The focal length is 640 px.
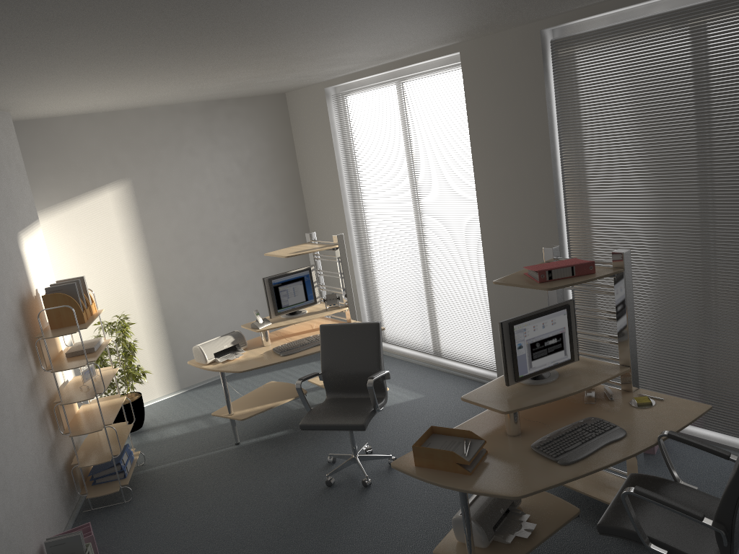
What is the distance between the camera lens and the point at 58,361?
15.5ft

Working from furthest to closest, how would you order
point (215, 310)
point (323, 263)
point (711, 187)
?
point (323, 263) > point (215, 310) > point (711, 187)

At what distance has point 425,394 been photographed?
19.3 feet

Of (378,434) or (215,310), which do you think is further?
(215,310)

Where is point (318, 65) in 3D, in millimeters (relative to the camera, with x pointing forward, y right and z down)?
(5137, -408, -1700)

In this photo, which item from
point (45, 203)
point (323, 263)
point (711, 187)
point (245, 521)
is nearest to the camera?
point (711, 187)

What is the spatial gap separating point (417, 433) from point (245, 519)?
5.01ft

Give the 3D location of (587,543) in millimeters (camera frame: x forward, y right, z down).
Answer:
(3595, 1222, 1498)

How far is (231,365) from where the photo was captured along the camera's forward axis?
208 inches

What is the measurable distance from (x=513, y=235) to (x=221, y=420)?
125 inches

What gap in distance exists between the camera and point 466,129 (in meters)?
5.43

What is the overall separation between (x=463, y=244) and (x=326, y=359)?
1.80m

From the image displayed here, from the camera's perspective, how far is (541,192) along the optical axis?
16.1 feet

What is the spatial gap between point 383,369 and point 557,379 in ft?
4.77

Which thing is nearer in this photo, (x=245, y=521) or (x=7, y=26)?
(x=7, y=26)

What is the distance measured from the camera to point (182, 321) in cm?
689

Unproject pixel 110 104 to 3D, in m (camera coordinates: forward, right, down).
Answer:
(5.66, -2.29, -1.52)

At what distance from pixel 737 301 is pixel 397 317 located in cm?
352

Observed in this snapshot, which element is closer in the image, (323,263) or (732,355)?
(732,355)

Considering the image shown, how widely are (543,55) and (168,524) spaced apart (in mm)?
4243

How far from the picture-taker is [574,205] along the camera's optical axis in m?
4.78

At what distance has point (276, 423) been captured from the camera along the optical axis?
5788mm

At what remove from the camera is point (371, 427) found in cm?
541
